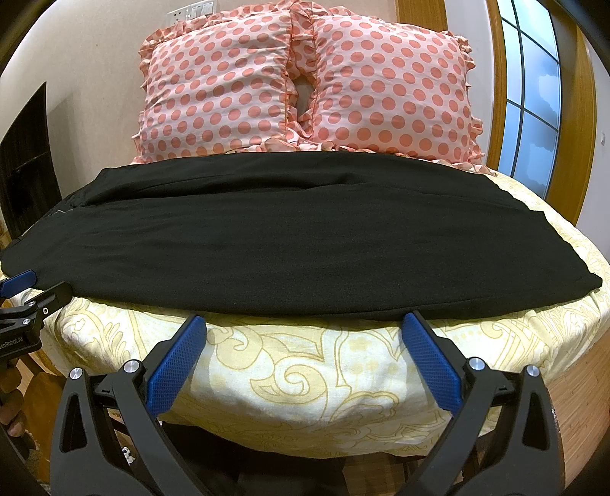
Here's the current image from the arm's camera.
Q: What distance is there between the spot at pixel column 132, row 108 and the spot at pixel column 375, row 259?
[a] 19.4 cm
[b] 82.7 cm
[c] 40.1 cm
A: b
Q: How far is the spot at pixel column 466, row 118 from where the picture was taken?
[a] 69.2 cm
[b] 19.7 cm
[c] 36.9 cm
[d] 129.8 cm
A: c
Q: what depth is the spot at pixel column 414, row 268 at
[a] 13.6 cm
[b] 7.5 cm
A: a
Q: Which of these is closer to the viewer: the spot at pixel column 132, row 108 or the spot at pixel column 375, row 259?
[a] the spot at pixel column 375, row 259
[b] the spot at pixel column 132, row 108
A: a
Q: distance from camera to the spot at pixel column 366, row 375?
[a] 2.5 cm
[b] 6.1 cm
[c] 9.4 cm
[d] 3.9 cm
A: c
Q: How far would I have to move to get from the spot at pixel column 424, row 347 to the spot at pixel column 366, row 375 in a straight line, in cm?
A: 2.9 cm
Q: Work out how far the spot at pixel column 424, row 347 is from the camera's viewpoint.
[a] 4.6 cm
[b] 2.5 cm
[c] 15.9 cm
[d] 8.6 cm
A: d
